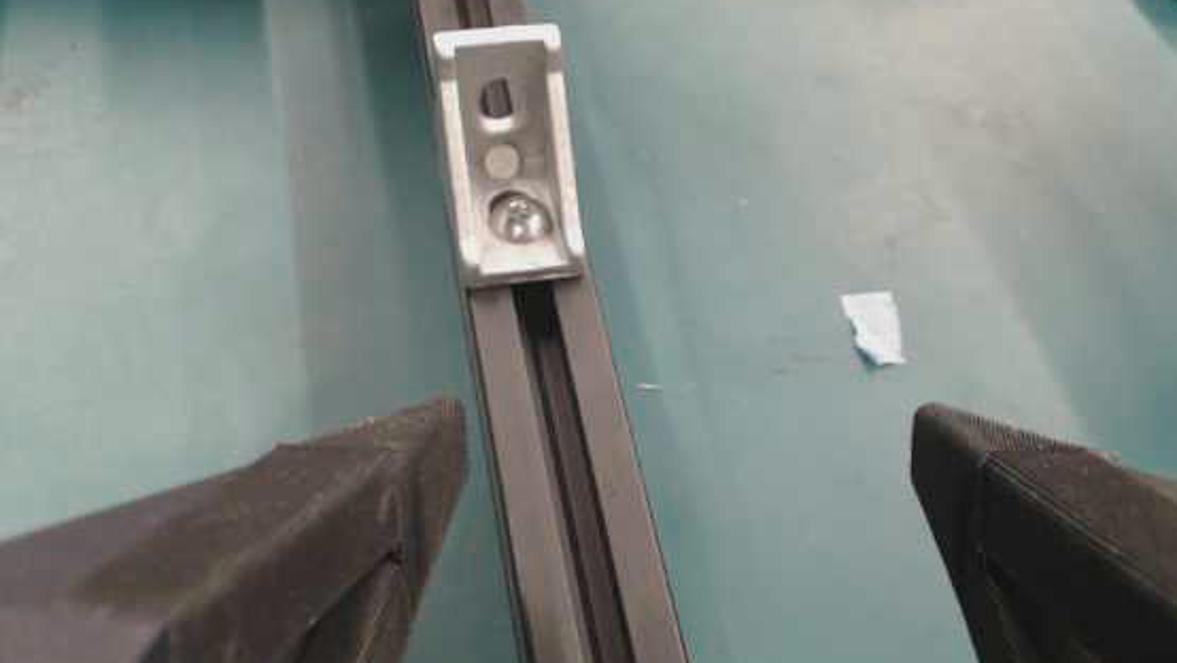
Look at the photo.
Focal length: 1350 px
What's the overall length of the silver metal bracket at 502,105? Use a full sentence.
A ruler laid along the silver metal bracket at 502,105 would read about 0.04 meters.

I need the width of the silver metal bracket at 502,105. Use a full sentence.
Side to side, the width of the silver metal bracket at 502,105 is about 0.02 meters.

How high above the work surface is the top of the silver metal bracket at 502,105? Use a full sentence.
The top of the silver metal bracket at 502,105 is 0.06 meters above the work surface.

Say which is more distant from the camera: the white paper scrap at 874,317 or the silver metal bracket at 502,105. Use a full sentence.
Between the silver metal bracket at 502,105 and the white paper scrap at 874,317, the one that lies farther from the camera is the white paper scrap.

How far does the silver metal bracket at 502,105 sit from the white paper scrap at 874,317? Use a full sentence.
As the crow flies, the white paper scrap at 874,317 to the silver metal bracket at 502,105 is 0.09 meters.

